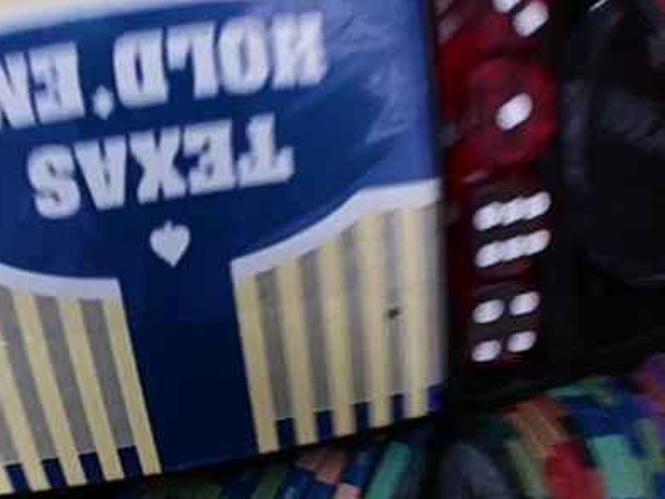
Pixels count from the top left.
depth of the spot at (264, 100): 61 millimetres
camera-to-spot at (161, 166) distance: 60 millimetres
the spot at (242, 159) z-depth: 62 millimetres
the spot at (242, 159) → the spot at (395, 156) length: 18 millimetres
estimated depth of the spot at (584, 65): 88 millimetres
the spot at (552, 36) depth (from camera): 78 millimetres
